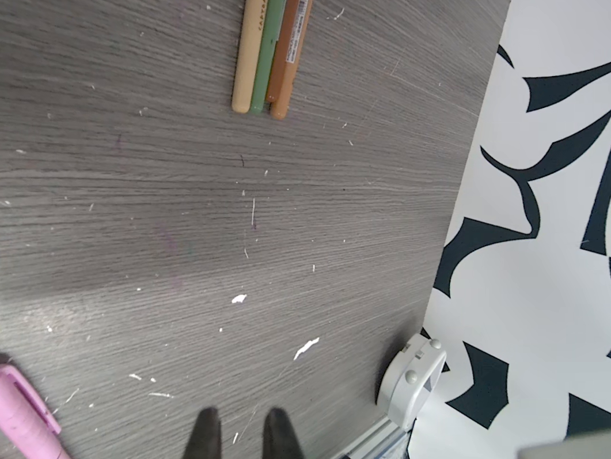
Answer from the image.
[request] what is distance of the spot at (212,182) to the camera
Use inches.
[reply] It's roughly 8.5 in from the lens.
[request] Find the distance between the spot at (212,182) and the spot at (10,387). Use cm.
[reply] Around 13.2 cm, point to point.
